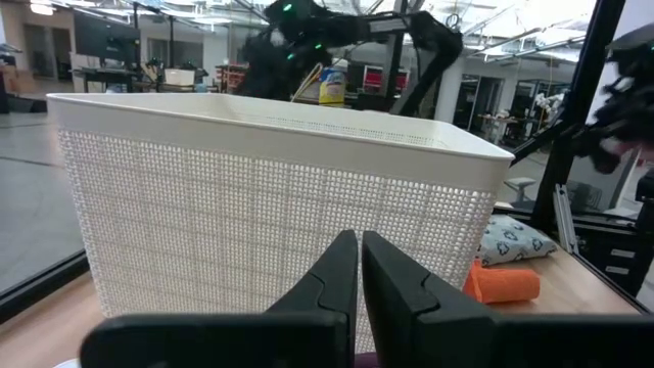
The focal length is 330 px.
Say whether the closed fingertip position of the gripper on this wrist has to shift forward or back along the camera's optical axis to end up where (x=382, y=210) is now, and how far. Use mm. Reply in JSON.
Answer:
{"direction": "forward", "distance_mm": 137}

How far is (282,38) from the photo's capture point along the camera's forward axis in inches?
22.01

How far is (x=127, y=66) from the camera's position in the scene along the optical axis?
3.560 meters

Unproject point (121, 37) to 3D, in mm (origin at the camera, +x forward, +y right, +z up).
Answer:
(3468, -2211, 1590)

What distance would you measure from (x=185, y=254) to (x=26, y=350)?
181 millimetres

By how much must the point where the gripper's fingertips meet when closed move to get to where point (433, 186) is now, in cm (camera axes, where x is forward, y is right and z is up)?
(12.5, 6.4, 2.0)

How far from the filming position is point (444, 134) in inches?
15.96

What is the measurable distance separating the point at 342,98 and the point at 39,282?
3.941 ft

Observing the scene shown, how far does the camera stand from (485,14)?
170.39 inches

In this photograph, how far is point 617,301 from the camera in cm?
51.6

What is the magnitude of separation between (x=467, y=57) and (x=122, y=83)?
169.09 inches

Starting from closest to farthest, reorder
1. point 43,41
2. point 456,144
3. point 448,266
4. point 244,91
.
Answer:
point 448,266
point 456,144
point 244,91
point 43,41

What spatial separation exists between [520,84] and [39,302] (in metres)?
5.282

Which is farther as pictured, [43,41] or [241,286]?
[43,41]

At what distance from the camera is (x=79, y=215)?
11.00 inches

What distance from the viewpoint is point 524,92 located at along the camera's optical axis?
4.494 meters

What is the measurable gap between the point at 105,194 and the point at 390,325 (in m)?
0.280

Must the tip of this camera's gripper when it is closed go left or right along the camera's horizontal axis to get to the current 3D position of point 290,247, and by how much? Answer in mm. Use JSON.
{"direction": "left", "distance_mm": 42}

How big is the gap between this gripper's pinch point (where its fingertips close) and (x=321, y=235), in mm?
154

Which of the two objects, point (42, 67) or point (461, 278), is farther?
point (42, 67)

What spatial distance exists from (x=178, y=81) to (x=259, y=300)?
4.684 meters

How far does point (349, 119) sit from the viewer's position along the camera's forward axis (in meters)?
0.465

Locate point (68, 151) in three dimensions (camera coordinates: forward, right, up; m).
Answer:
(0.257, -0.205, 0.028)

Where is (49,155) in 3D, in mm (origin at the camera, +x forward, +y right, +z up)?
(3193, -2736, 307)

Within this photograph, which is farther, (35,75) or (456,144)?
(35,75)

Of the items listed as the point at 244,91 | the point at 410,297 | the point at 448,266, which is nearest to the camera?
the point at 410,297

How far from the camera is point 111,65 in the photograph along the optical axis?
3480 mm
